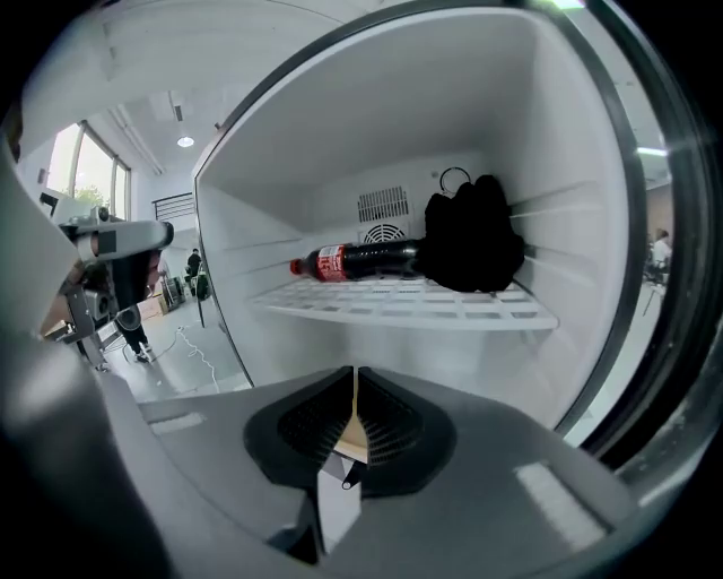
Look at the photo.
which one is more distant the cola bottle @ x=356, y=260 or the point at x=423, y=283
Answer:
cola bottle @ x=356, y=260
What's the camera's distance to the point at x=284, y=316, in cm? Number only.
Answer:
30.2
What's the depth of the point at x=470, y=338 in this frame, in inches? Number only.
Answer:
10.3
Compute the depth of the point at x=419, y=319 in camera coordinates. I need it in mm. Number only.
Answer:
122
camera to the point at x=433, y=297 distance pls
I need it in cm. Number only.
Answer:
16.1
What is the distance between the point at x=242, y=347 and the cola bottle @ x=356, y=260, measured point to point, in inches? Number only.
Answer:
9.1
